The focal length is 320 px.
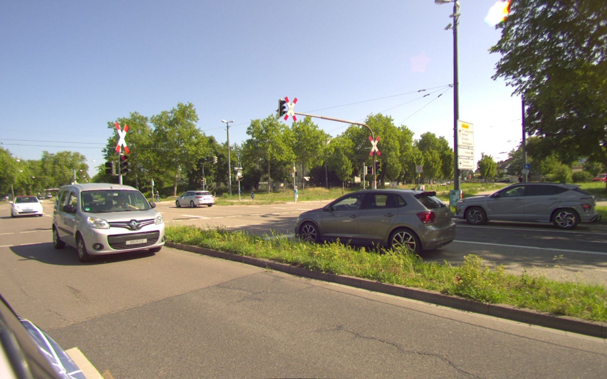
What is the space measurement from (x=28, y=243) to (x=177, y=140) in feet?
154

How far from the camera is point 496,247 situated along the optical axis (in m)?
7.32

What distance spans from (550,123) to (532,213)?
2241 cm

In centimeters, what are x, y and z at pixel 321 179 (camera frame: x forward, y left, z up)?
(7470, -541, 212)

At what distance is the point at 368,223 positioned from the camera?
7.00 metres

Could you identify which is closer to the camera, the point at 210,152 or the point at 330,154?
the point at 210,152

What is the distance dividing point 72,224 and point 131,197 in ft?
6.18

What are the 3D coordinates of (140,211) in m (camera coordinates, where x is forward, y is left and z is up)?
(8.42, 4.22, -0.60)

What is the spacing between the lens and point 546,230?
9.87m

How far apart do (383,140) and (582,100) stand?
1538 inches

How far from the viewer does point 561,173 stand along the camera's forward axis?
53.3m

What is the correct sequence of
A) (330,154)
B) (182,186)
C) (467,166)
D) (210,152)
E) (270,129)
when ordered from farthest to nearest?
(330,154) → (182,186) → (210,152) → (270,129) → (467,166)

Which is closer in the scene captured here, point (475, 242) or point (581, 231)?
point (475, 242)

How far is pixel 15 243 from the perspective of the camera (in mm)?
9604

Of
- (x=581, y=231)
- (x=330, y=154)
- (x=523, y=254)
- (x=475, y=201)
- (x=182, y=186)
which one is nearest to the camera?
(x=523, y=254)

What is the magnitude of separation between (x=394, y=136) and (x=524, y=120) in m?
33.2

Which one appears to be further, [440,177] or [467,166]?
[440,177]

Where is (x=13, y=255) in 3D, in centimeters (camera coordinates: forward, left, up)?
(777, 703, -159)

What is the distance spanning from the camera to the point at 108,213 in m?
7.80

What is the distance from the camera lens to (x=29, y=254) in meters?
7.86

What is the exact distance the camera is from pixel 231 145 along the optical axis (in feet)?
198

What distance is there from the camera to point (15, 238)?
1077cm

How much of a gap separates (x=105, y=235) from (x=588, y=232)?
13.3 meters
